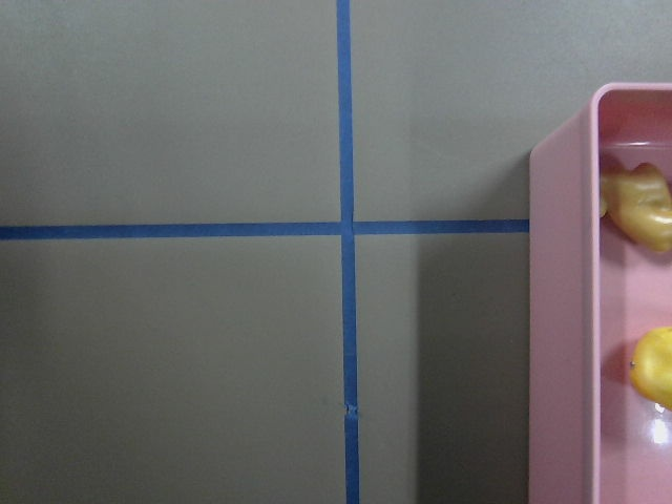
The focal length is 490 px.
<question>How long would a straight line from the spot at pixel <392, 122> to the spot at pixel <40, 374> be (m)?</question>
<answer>About 0.316 m</answer>
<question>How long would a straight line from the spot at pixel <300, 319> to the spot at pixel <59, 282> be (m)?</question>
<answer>About 0.177 m</answer>
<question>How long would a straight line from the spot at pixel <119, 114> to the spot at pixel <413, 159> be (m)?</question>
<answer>About 0.218 m</answer>
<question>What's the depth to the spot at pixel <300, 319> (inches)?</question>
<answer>About 14.1 in</answer>
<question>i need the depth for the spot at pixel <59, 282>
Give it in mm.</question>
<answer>About 354 mm</answer>
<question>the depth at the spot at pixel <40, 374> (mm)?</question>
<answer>About 353 mm</answer>
